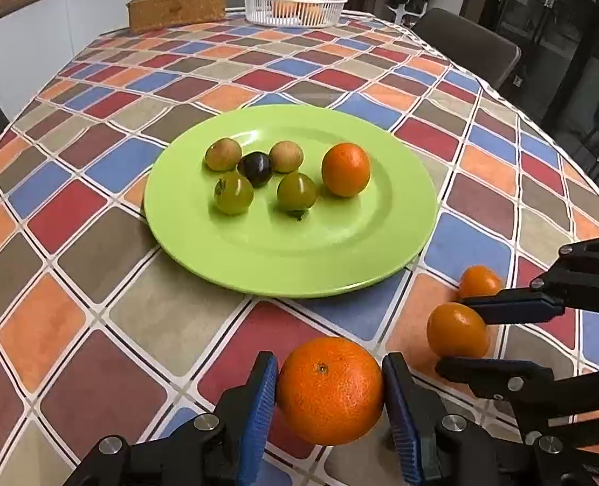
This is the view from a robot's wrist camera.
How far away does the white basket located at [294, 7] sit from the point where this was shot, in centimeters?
62.8

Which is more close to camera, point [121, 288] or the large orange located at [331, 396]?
large orange located at [331, 396]

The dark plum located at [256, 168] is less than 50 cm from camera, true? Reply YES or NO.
YES

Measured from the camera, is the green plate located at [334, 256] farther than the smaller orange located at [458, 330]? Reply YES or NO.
YES

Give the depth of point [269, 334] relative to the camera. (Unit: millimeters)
180

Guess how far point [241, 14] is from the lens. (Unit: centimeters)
77.1

